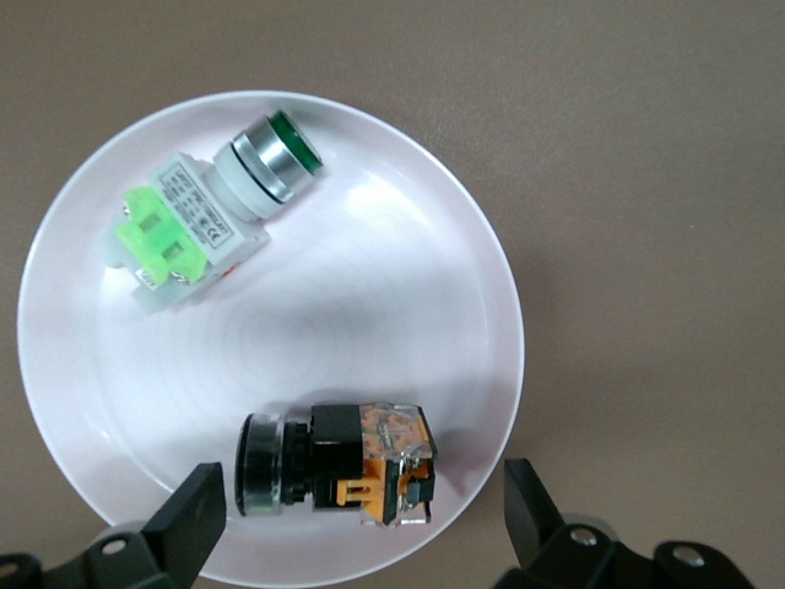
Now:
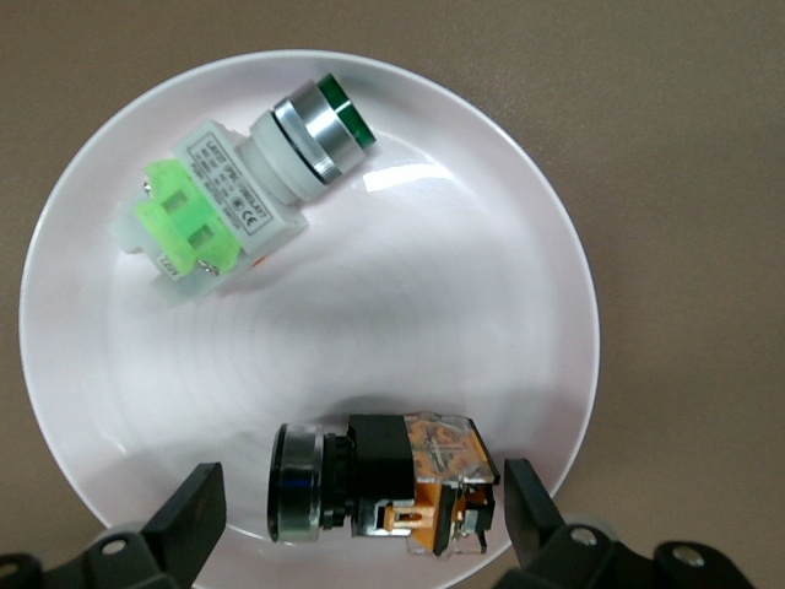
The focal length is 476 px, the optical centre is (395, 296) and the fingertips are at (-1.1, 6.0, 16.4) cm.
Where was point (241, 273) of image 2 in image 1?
[211, 282]
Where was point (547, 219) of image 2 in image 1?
[474, 227]
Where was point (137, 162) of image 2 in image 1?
[118, 189]
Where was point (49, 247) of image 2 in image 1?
[44, 265]
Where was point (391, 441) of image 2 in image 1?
[345, 425]
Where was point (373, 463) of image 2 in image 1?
[327, 444]
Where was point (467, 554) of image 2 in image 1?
[414, 523]
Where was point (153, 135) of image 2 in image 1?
[131, 166]
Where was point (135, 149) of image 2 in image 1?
[116, 178]
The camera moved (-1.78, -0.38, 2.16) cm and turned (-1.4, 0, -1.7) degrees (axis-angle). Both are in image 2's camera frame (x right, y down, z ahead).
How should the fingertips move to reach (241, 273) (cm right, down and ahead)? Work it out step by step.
Same point in image 1: (211, 282)
Lens distortion: small
With the camera's turn undone = (211, 282) rotated by (1.4, 0, 1.7) degrees = (211, 265)
Shift in x = 211 - 241 = -30 px
Pixels from centre = 211 - 395 = -184 px
Depth = (focal length * move right - pixels from centre * move ahead) / shift = (476 * (-1.78) - (-184) * 2.16) / (-30) = (-847.28 - (-397.44)) / (-30) = -449.84 / (-30) = 15.0 cm
Right of the camera = (x - centre x) * depth / focal length = (241 - 395) * 15.0 / 476 = -4.9 cm
Down from the camera = (y - centre y) * depth / focal length = (273 - 296) * 15.0 / 476 = -0.7 cm
Offset = (right, down, depth) - fingertips = (-4.9, -0.7, 15.0) - (-1.1, 6.0, 16.4) = (-3.8, -6.7, -1.4) cm
Would closing now pinch that exact spot? no
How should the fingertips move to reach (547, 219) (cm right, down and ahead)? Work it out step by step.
Same point in image 1: (474, 227)
Lens distortion: small
With the camera's turn undone = (474, 227) rotated by (1.4, 0, 1.7) degrees = (476, 217)
Shift in x = 476 - 547 = -71 px
Pixels from centre = 476 - 395 = 81 px
Depth = (focal length * move right - pixels from centre * move ahead) / shift = (476 * (-1.78) - 81 * 2.16) / (-71) = (-847.28 - 174.96) / (-71) = -1022.24 / (-71) = 14.4 cm
Right of the camera = (x - centre x) * depth / focal length = (547 - 395) * 14.4 / 476 = 4.6 cm
Down from the camera = (y - centre y) * depth / focal length = (219 - 296) * 14.4 / 476 = -2.3 cm
Offset = (right, down, depth) - fingertips = (4.6, -2.3, 14.4) - (-1.1, 6.0, 16.4) = (5.7, -8.3, -2.0) cm
Would closing now pinch that exact spot? no
